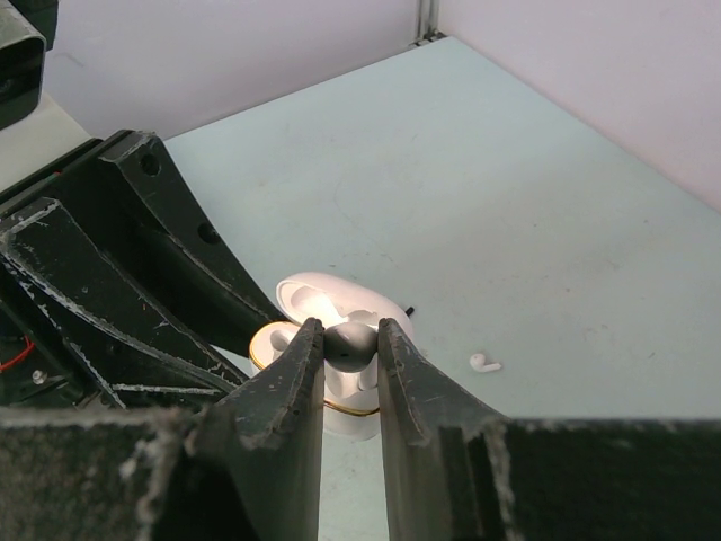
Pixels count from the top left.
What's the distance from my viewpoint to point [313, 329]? 0.133 metres.
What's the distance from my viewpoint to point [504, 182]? 0.662 metres.
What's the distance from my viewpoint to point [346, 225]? 0.617 metres.
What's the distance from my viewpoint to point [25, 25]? 0.128 metres.
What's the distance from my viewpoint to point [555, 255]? 0.584 metres.
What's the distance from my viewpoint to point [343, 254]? 0.589 metres.
